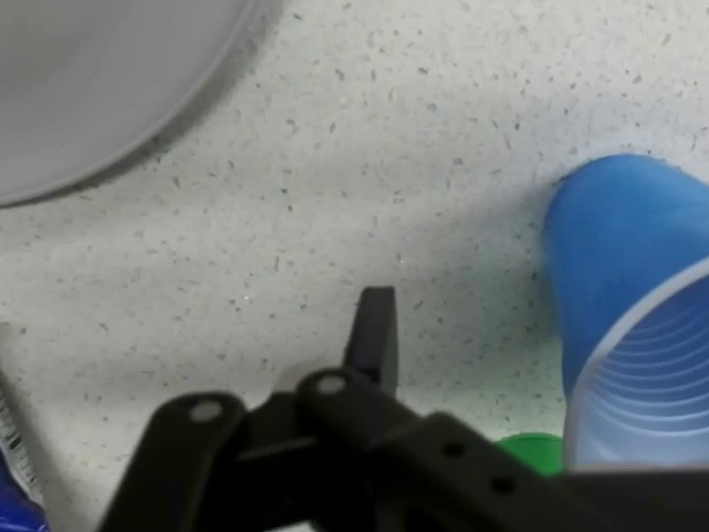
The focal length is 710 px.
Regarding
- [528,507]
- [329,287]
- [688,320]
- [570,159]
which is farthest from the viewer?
[329,287]

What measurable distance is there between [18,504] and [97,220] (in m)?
0.105

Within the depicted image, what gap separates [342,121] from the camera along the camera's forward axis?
24.3 centimetres

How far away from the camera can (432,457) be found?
0.090 m

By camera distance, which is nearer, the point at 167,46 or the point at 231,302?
the point at 167,46

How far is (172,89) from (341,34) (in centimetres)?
5.7

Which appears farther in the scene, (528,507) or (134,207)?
(134,207)

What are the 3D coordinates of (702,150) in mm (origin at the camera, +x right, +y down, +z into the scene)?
(123, -41, 237)

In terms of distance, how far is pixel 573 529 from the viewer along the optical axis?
74 millimetres

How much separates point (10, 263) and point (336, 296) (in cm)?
11.7

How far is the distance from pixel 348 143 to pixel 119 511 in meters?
0.171

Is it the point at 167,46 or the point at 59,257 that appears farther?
the point at 59,257

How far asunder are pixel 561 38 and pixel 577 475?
6.71 inches

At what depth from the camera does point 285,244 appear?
266mm

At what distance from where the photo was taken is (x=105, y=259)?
0.898ft

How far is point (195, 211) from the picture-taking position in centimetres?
26.3

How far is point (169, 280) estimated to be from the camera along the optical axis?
0.276m

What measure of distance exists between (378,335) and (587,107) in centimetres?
14.2

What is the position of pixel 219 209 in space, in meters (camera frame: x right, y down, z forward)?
(-0.047, -0.020, 0.261)

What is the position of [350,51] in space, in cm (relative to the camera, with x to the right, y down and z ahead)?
(-0.1, -7.0, 23.3)

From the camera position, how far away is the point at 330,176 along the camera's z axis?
0.829 ft

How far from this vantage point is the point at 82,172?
253mm

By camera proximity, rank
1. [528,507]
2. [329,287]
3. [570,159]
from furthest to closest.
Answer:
[329,287], [570,159], [528,507]
